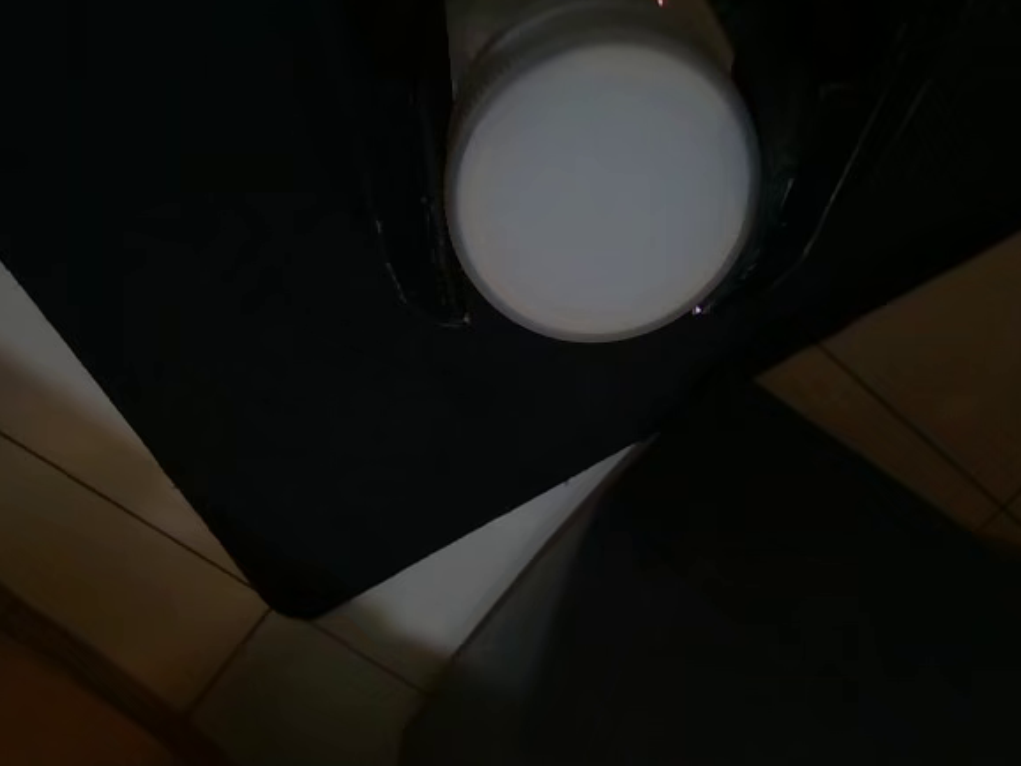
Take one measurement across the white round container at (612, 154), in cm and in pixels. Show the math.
Real size ≈ 3.1 cm
Endpoints: (447, 154), (758, 154)
Size in pixels = 758 - 447 = 311 px
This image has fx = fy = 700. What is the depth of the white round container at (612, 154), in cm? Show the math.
Distance = focal length * real size / size in pixels = 700 * 3.1 / 311 = 7.0 cm
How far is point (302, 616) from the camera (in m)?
0.79
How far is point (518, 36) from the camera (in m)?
0.07
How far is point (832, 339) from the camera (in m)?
0.74
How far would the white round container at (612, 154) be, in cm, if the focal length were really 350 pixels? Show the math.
Distance = focal length * real size / size in pixels = 350 * 3.1 / 311 = 3.5 cm
